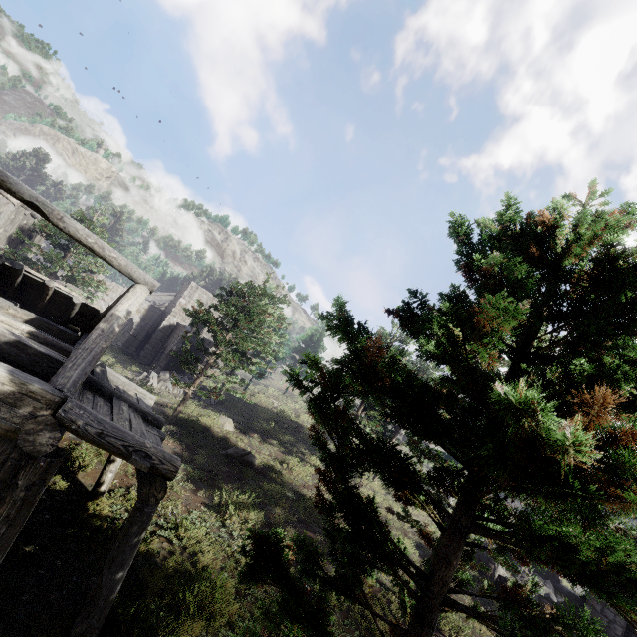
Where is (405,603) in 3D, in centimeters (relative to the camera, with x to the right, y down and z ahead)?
(140, 458, 512)

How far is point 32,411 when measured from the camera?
511 cm

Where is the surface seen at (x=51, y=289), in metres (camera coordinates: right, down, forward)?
(-8.93, -0.98, 10.65)

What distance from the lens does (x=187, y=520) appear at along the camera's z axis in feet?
32.3

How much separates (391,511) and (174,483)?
889 cm

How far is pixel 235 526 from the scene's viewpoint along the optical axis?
1128 centimetres

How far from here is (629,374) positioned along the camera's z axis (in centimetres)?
251

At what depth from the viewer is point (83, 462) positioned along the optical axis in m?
10.7

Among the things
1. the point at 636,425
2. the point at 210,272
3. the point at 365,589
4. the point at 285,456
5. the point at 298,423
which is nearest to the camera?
the point at 636,425

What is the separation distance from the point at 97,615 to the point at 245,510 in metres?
7.63

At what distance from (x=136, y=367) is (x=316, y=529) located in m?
22.4

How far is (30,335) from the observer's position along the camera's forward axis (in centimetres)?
836

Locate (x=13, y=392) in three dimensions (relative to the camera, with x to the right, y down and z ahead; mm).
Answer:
(-4782, 1162, 4992)

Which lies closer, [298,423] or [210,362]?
[210,362]

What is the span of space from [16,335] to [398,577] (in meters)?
8.58

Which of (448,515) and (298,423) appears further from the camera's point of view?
(298,423)

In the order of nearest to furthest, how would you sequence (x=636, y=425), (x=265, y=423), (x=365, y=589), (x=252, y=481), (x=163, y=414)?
(x=636, y=425)
(x=365, y=589)
(x=252, y=481)
(x=163, y=414)
(x=265, y=423)

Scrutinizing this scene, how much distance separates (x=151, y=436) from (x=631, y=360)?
8797mm

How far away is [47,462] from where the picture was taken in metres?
5.16

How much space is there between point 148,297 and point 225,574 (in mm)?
48538

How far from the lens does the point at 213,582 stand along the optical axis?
7.54 meters

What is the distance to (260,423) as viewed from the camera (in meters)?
25.9

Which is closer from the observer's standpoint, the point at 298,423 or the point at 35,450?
the point at 35,450
